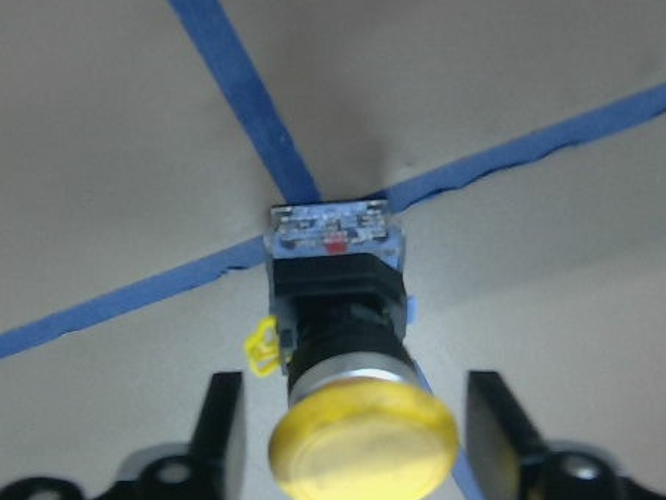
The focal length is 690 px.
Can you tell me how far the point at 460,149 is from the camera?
183mm

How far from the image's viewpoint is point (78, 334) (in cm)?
21.8

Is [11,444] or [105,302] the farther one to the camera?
[11,444]

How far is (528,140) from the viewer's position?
182 millimetres

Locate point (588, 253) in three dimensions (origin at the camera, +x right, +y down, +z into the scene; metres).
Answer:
(0.078, 0.001, 0.212)

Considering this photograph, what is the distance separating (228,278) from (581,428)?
0.519 ft

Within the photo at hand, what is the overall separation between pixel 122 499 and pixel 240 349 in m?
0.121

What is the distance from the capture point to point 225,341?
0.740 ft

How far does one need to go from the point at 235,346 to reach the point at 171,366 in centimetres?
2.4

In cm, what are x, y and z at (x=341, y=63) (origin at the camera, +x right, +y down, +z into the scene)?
(0.2, -4.4, 16.4)

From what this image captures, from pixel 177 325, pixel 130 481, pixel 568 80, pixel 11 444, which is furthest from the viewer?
pixel 11 444

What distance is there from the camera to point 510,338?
235mm

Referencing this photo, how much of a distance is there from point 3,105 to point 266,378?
12.4 centimetres

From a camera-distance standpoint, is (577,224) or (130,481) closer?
(130,481)

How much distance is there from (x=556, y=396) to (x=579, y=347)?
0.027m

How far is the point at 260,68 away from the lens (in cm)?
16.3

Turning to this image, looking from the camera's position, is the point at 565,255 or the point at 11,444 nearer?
the point at 565,255

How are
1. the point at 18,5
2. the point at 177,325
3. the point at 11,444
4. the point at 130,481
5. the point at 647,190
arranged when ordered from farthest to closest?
the point at 11,444, the point at 177,325, the point at 647,190, the point at 18,5, the point at 130,481

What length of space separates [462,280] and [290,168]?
2.69 inches

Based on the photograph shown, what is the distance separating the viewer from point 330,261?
172 millimetres

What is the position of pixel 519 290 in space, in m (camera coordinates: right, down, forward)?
(0.059, 0.013, 0.220)

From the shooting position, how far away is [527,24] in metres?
0.161

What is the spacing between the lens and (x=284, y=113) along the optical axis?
171 millimetres
